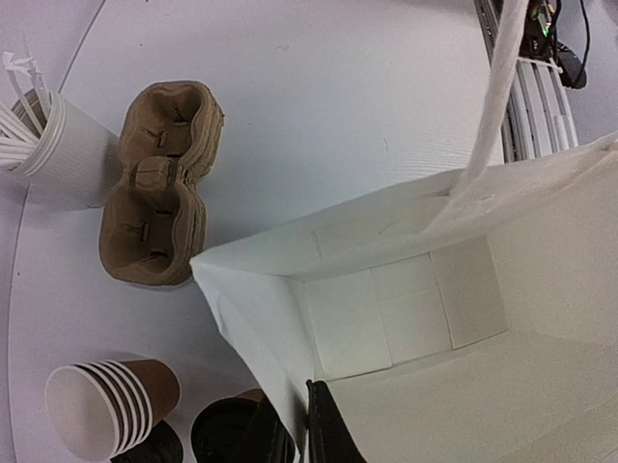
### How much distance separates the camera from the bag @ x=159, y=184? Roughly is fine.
Approx. 28cm.

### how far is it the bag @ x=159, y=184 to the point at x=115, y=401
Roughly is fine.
Approx. 19cm.

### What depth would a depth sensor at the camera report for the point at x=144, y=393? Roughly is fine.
Approx. 24cm.

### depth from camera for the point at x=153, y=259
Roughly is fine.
Approx. 30cm.

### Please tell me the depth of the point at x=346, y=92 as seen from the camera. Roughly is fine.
Approx. 38cm.

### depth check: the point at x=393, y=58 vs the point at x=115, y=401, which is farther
The point at x=393, y=58.

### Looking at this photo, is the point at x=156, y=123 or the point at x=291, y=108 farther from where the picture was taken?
The point at x=291, y=108.

